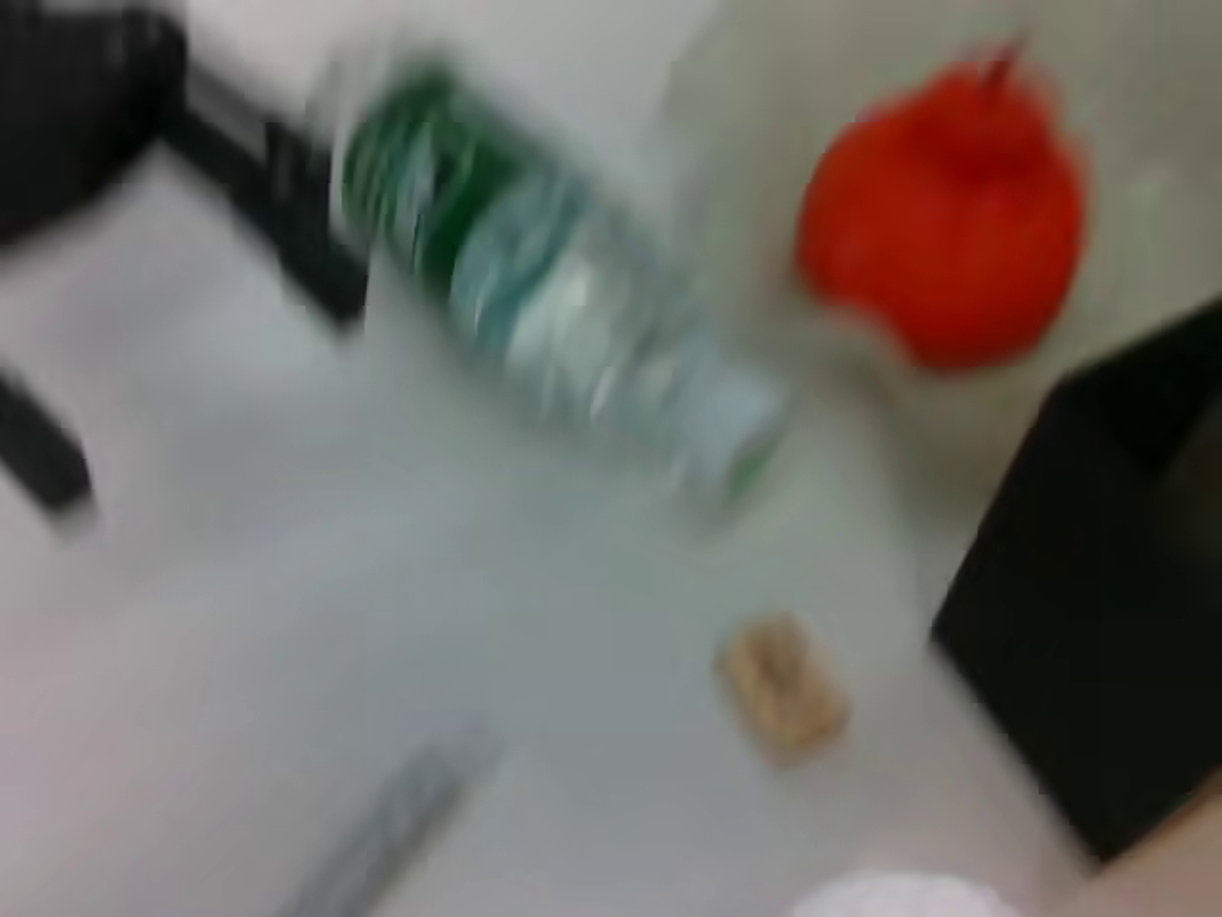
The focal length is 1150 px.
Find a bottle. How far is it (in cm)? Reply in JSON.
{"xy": [537, 266], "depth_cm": 32.2}
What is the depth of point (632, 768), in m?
0.30
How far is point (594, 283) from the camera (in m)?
0.32
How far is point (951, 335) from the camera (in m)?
0.34
